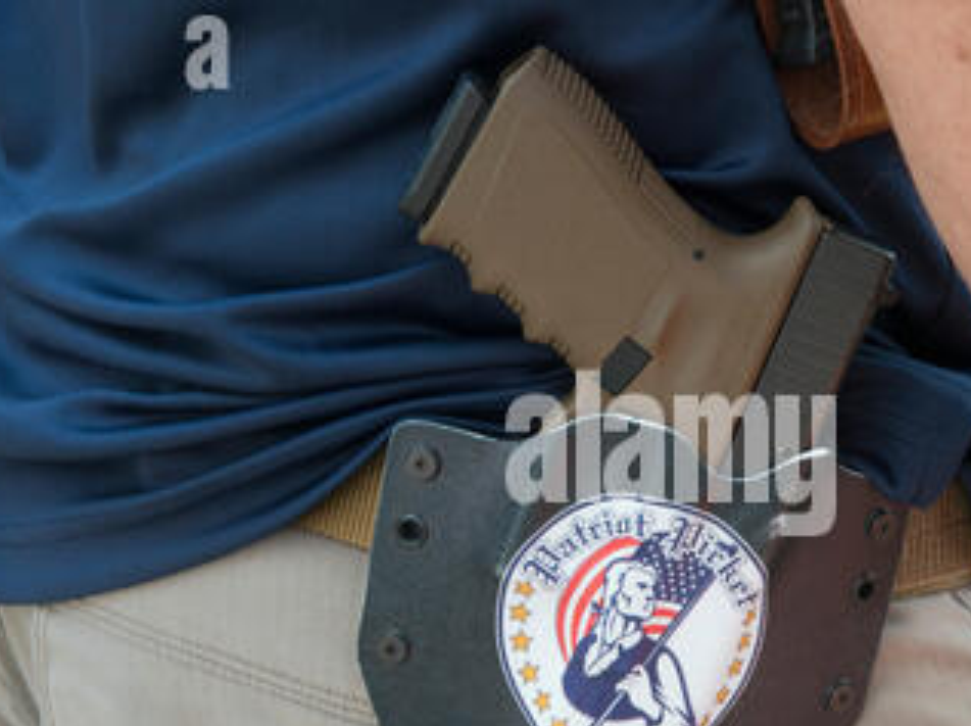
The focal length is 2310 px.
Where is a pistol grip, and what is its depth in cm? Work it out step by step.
Position in the image: (601, 240)
Opposite edges: (439, 127), (767, 353)
Apparent span = sqrt((767 - 439)^2 + (353 - 127)^2) = 398 px
True span: about 10.3 cm
Depth = focal length * true span / apparent span = 2310 * 10.3 / 398 = 59.8 cm
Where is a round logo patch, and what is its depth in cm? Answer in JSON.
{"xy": [629, 632], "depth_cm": 59.7}
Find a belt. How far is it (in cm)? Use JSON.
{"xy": [917, 571], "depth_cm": 64.0}
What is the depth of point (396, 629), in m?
0.598
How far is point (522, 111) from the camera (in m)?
0.586
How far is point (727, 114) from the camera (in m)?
0.610
